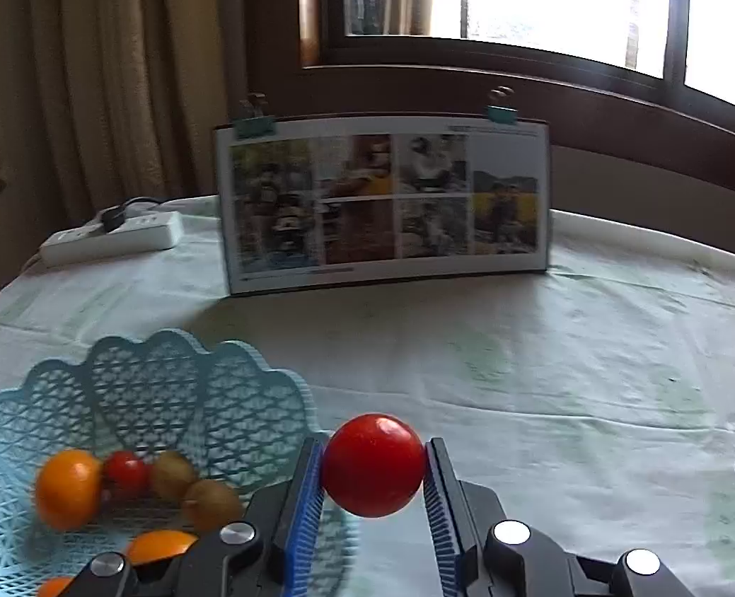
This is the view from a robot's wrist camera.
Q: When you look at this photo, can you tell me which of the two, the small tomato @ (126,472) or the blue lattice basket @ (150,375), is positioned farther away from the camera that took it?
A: That's the blue lattice basket.
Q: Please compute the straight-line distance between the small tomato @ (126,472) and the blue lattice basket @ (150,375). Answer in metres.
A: It's about 0.059 metres.
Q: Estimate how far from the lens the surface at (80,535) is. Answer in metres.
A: Around 0.162 metres.
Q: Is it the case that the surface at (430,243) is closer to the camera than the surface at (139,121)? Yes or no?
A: Yes.
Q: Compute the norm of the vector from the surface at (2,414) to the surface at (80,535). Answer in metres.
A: Straight line: 0.080 metres.
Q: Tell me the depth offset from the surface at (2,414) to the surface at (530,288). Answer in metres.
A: The gap is 0.196 metres.
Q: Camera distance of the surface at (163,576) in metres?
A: The camera is 0.064 metres from the surface at (163,576).
